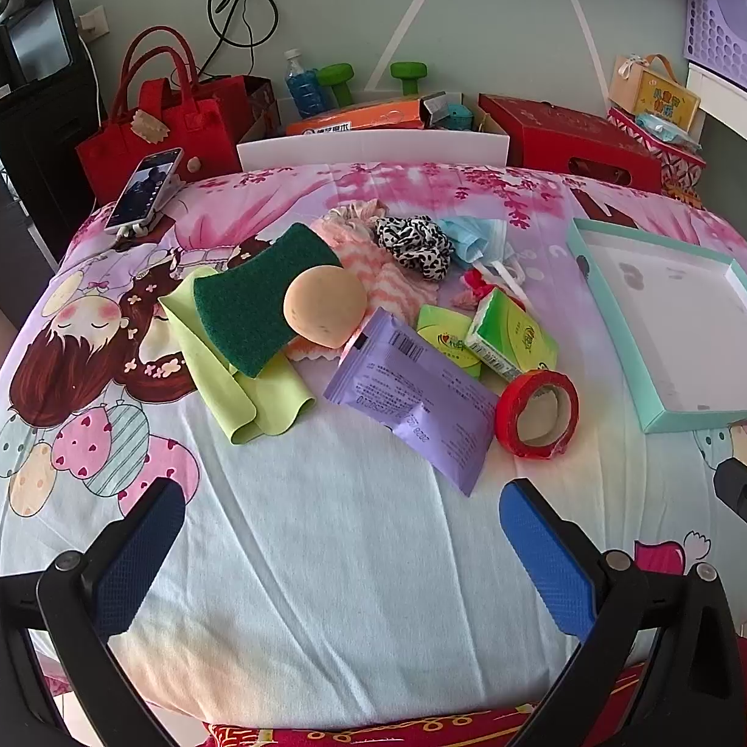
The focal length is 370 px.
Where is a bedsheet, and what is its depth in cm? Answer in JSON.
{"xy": [329, 586], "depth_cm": 17.7}
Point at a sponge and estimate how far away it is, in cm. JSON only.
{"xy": [238, 303], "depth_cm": 23.1}
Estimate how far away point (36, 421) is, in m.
0.248
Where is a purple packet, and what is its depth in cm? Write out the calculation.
Location: (393, 377)
Opposite edges: (398, 437), (450, 361)
Apparent size = √((450 − 398)² + (437 − 361)²) = 92 px
True size ≈ 5.2 cm
Distance = focal length × true size / apparent size = 370 × 5.2 / 92 = 20.9 cm
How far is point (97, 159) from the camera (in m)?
0.461
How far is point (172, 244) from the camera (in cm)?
37.6
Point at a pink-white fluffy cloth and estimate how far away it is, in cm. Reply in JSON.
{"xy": [396, 289], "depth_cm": 25.4}
